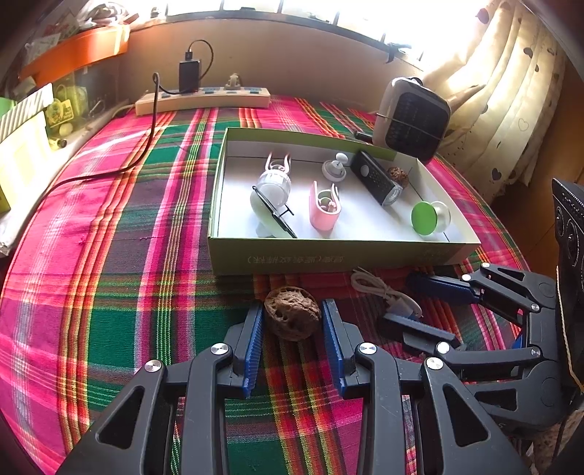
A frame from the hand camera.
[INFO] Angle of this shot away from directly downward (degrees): 42
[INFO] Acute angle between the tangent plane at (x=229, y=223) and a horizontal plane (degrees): 2
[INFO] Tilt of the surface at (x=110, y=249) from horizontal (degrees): 0
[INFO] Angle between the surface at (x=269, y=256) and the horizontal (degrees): 90
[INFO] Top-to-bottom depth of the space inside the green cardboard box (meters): 0.034
